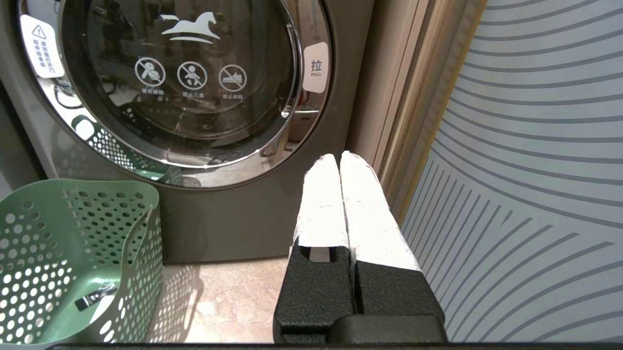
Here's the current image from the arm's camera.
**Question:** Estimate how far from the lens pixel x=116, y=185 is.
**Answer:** 70.0cm

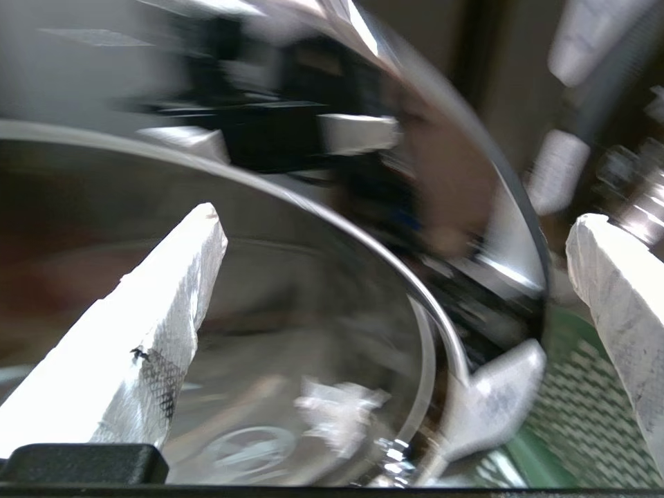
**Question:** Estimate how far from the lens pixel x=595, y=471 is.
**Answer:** 67.0cm

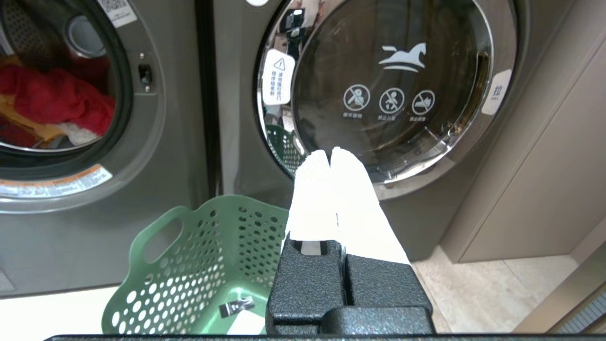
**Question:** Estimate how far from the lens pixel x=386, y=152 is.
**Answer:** 69.4cm

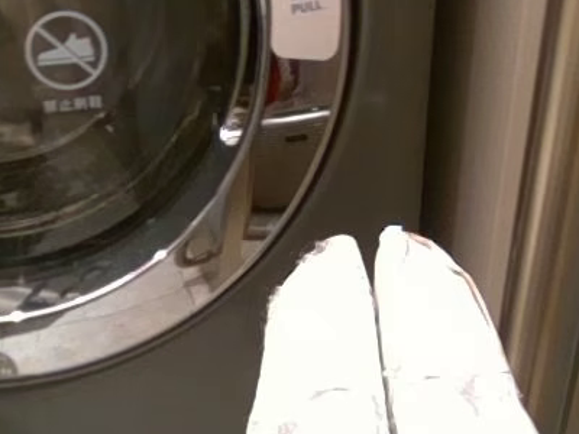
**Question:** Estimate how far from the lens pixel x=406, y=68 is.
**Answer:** 70.0cm

